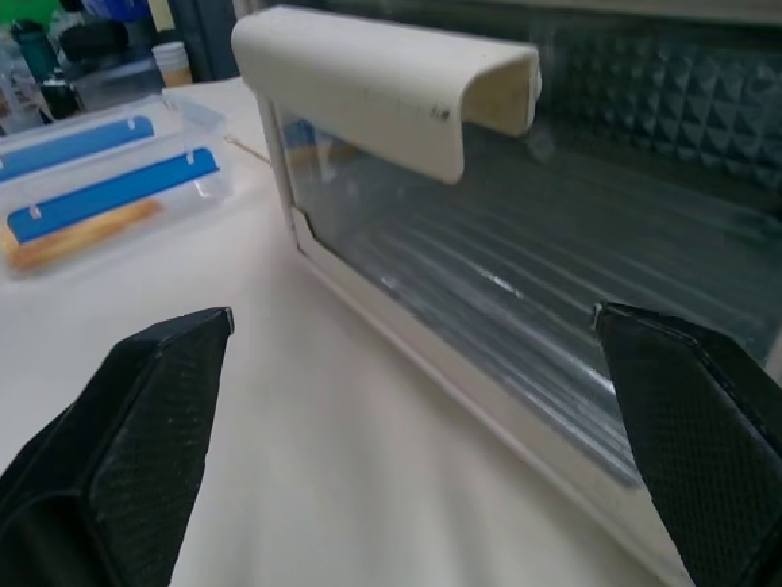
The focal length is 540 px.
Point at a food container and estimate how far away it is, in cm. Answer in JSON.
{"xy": [84, 194], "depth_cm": 37.1}
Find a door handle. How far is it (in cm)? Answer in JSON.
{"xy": [378, 87], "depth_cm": 14.8}
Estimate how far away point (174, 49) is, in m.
0.942
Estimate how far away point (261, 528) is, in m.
0.206
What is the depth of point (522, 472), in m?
0.213
